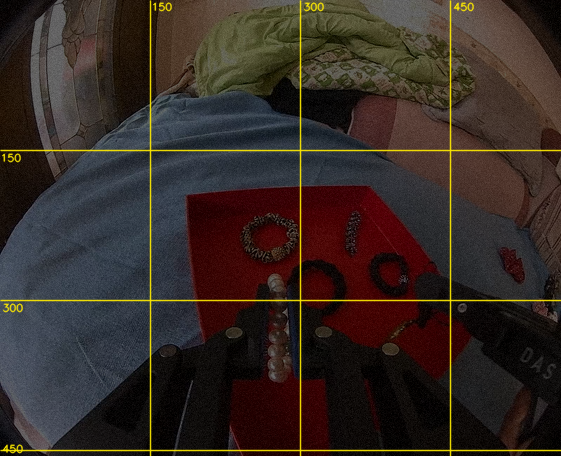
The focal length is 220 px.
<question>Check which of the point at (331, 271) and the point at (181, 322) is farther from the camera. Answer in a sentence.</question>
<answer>Comparing the point at (181, 322) and the point at (331, 271), the more distant object is the point at (331, 271).</answer>
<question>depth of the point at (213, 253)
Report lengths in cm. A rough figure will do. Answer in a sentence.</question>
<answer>The camera sees the point at (213, 253) at a depth of 19cm.</answer>
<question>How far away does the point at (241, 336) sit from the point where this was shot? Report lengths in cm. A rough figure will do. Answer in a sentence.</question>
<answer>The camera sees the point at (241, 336) at a depth of 8cm.</answer>
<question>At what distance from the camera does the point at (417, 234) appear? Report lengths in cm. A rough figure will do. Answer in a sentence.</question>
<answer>The distance between the lens and the point at (417, 234) is 28cm.</answer>
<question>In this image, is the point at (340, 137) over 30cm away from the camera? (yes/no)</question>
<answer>yes</answer>
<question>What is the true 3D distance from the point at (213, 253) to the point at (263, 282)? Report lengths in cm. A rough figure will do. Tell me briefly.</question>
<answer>Straight-line distance, the point at (213, 253) to the point at (263, 282): 5cm.</answer>
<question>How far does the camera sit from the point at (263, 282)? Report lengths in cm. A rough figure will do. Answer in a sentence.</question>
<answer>The estimated depth of the point at (263, 282) from the camera is 18cm.</answer>
